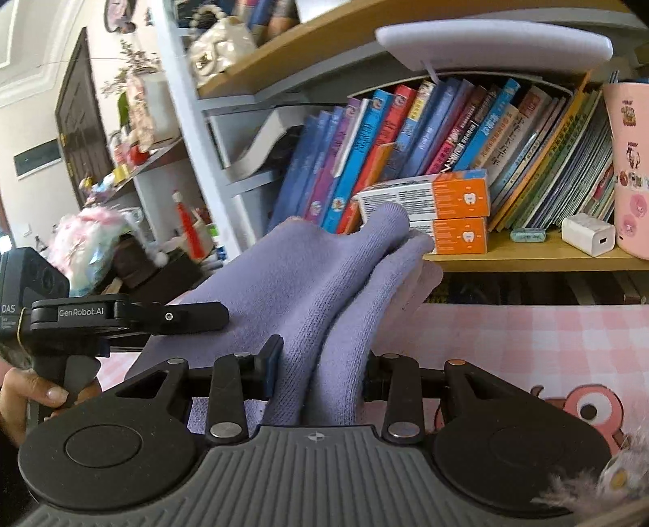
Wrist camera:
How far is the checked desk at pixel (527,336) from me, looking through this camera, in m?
approx. 0.208 m
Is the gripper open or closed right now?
The gripper is partly open, with its jaws spread around some purple cloth.
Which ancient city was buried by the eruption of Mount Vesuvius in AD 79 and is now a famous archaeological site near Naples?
Pompeii was buried by the eruption of Mount Vesuvius in AD 79.
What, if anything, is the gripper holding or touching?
It is holding a folded piece of soft purple fabric between its jaws.
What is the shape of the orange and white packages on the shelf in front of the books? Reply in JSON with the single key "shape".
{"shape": "rectangular box"}
